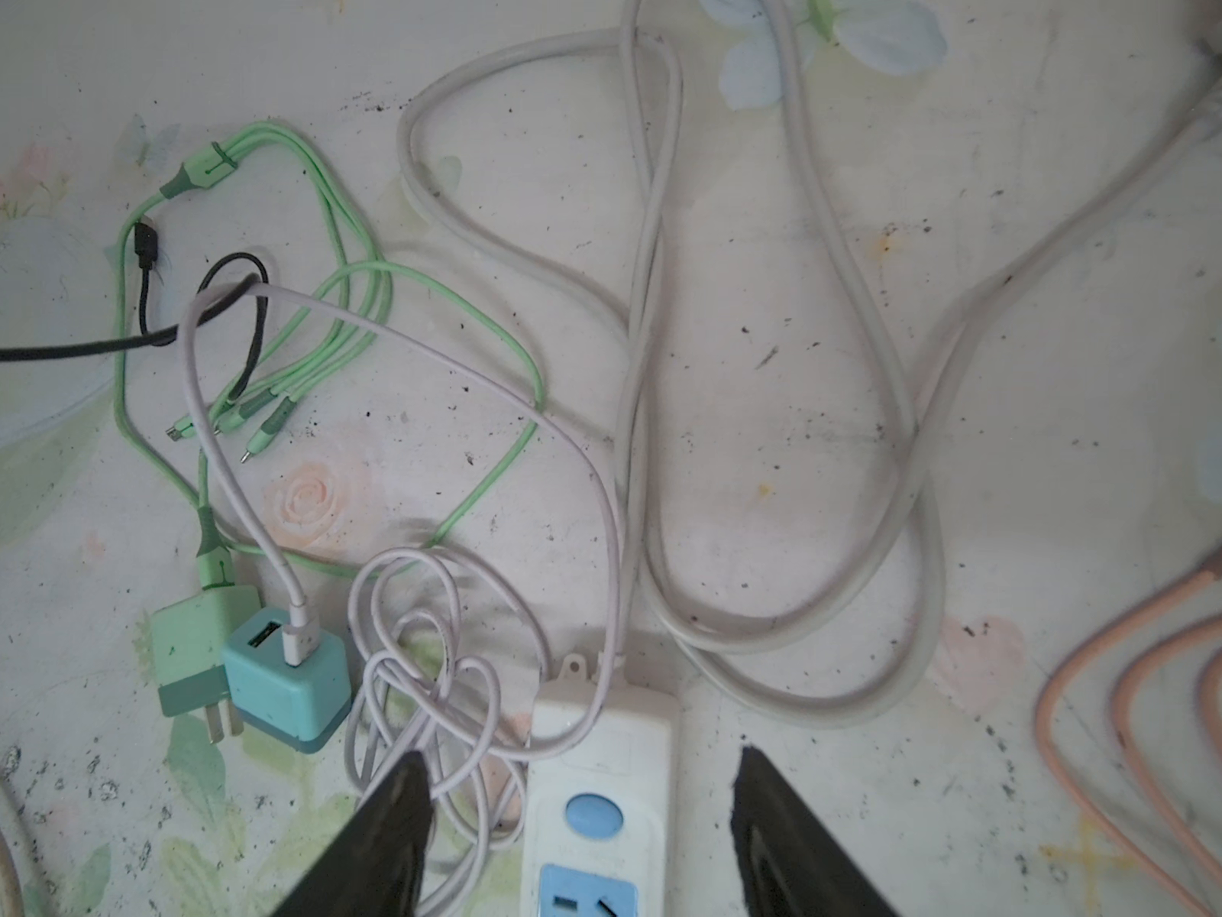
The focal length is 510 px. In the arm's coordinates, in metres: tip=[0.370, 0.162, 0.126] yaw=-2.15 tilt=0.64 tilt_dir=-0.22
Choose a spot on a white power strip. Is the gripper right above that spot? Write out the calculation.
White power strip: at (598, 816)
Spot straight below the gripper: (649, 657)
Gap right in the picture ~ -0.015 m
Gap up in the picture ~ -0.045 m
Picture right, in the arm's axes = (cos(yaw), sin(yaw)) = (cos(-2.15), sin(-2.15)) = (-0.547, -0.837)
Picture up, in the arm's axes = (-sin(yaw), cos(yaw)) = (0.837, -0.547)
Move = gap right * picture right + gap up * picture up = -0.015 * (-0.547, -0.837) + (-0.045) * (0.837, -0.547) = (-0.029, 0.037) m
New position = tip + move = (0.370, 0.162) + (-0.029, 0.037) = (0.341, 0.199) m
Length of the move = sqrt((-0.029)**2 + 0.037**2) = 0.047 m
Lined up (within 0.02 m)? 0.047 >= 0.02, so no
